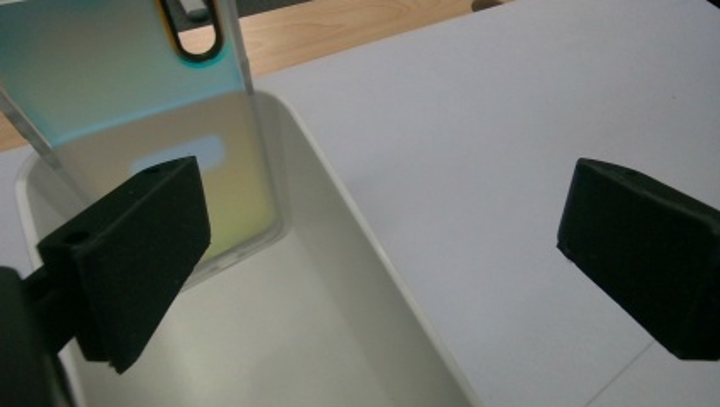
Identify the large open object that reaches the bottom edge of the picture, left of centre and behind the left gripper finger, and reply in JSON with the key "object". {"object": "whitish open bin"}
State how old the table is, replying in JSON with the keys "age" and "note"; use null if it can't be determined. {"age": null, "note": "The table's age can't be told from the photo."}
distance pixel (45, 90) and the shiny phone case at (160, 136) Roughly 4 cm.
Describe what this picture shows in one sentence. Two black gripper fingers are seen above a pale tabletop, with an open whitish bin on the left and a translucent, colour-shifting panel with a dark-rimmed rounded cutout standing partly inside it.
